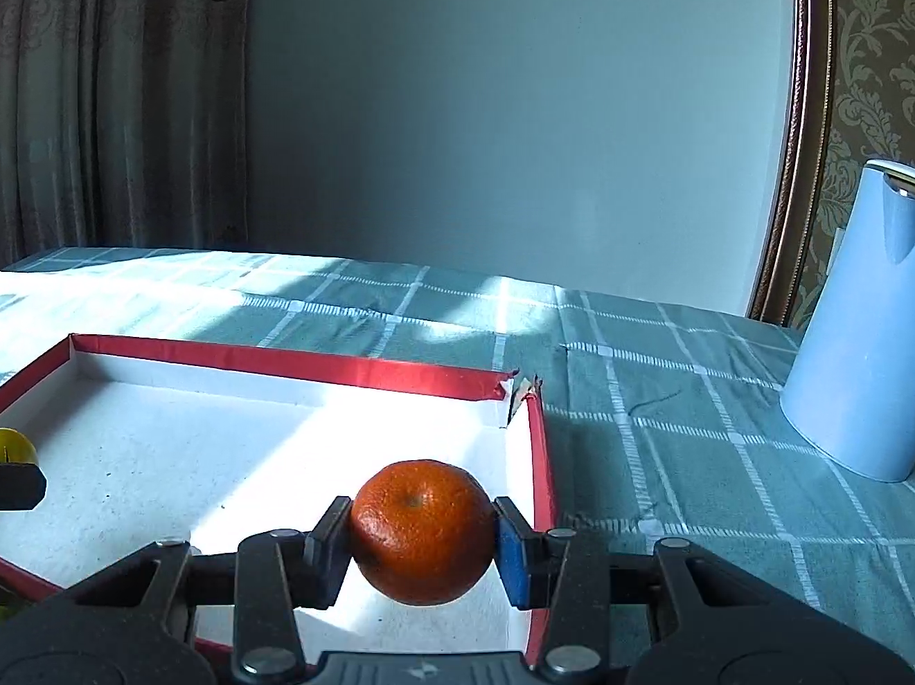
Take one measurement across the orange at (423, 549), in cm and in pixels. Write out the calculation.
Real size: about 3.7 cm
Edges: (418, 460), (427, 605)
Size in pixels = sqrt((427 - 418)^2 + (605 - 460)^2) = 145 px
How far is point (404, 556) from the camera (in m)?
0.116
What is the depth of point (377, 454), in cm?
27.6
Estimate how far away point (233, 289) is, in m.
0.484
